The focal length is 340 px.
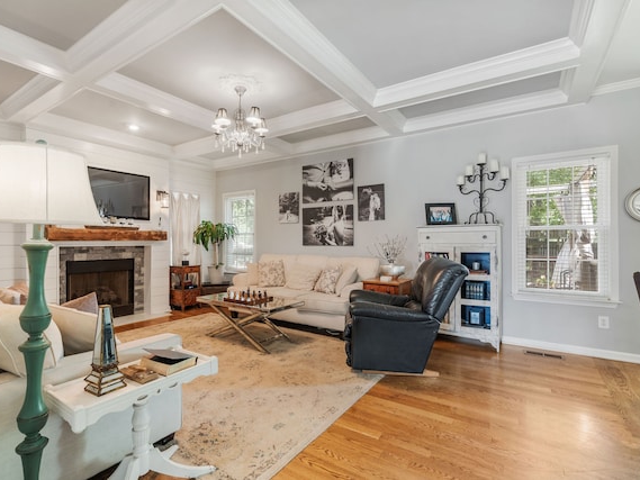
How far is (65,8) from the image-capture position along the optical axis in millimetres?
2343

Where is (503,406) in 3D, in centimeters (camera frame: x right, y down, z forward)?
(133, 121, 250)

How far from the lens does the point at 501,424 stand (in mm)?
2264

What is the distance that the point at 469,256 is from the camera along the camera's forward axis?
4029mm

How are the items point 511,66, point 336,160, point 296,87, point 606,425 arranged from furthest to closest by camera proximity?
point 336,160, point 296,87, point 511,66, point 606,425

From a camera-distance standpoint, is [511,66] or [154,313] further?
[154,313]

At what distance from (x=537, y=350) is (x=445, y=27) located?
337 centimetres

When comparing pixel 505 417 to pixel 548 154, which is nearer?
pixel 505 417

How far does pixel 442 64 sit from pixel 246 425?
341 cm

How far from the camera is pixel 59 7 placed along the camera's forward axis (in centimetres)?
233

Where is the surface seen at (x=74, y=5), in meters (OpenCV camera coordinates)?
(-1.73, -1.66, 2.31)

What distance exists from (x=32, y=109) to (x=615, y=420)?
607cm

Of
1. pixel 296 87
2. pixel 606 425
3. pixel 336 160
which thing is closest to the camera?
pixel 606 425

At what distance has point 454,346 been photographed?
3.92 meters

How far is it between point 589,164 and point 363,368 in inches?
125

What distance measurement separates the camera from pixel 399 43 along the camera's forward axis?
9.19ft

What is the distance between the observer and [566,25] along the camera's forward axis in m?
2.59

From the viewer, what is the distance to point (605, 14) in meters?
2.23

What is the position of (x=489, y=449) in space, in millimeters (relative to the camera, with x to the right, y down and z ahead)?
(989, 1222, 2001)

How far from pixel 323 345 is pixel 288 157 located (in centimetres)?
332

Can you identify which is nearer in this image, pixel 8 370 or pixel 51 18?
pixel 8 370

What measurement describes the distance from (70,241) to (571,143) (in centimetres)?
629

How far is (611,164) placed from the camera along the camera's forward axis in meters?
3.52
